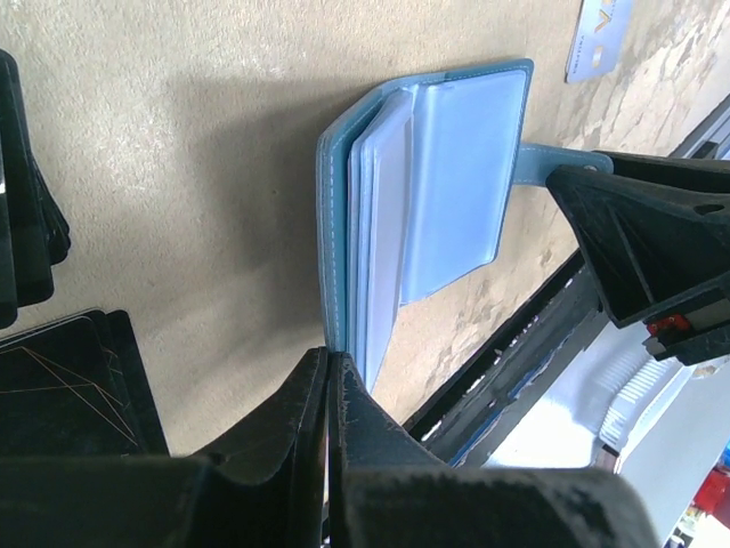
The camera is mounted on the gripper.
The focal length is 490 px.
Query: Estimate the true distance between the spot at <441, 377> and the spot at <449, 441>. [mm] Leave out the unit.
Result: 71
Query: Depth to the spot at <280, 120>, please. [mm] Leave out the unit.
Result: 151
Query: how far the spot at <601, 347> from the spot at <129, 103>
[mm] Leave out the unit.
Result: 520
